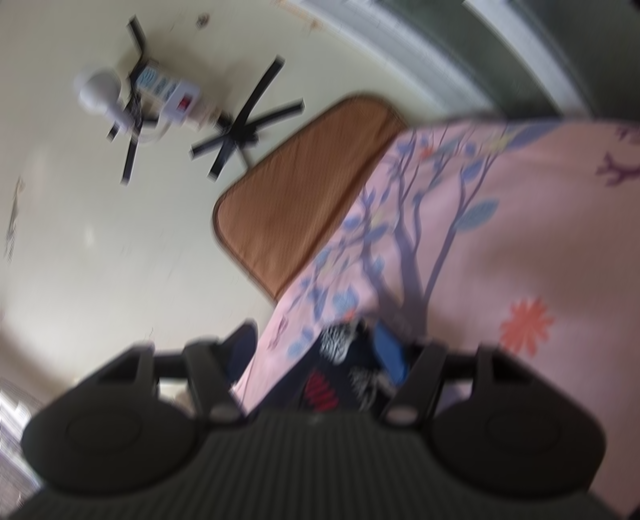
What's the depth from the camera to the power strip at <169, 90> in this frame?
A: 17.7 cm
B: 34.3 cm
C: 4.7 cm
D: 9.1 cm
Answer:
B
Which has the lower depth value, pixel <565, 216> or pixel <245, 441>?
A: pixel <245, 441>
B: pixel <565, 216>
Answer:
A
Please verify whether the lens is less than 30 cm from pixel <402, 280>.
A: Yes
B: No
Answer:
A
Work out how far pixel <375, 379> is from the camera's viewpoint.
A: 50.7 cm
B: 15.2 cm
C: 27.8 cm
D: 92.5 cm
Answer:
B
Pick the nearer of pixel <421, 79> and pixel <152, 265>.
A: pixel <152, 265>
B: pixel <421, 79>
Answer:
B
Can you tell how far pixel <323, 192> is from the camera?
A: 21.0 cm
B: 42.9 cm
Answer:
B
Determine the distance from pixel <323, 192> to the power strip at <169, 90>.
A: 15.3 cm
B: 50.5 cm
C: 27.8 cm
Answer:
C
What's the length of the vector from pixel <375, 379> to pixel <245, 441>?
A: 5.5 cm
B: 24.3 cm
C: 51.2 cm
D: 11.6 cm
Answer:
D
